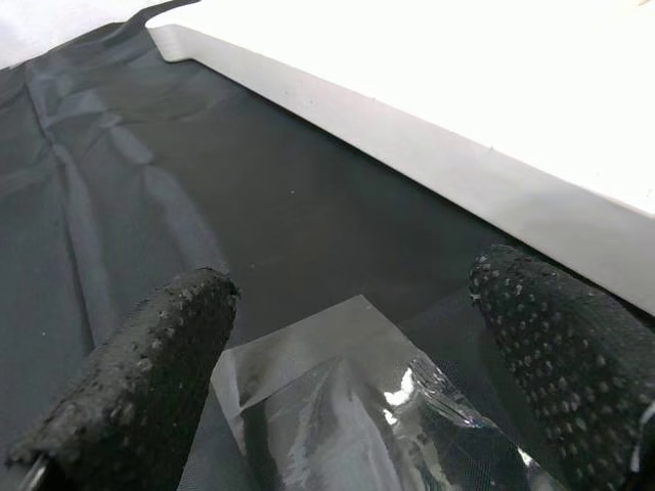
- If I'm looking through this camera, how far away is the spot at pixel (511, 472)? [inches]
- Roughly 4.0 inches.
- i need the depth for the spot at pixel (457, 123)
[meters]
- Roughly 0.147 meters.
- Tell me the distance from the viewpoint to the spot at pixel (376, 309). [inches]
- Roughly 5.6 inches.
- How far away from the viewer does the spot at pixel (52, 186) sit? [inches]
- Roughly 10.0 inches.
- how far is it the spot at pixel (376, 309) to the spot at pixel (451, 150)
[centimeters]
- Roughly 6.3 centimeters.
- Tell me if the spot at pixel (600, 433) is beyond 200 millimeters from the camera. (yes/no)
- No.
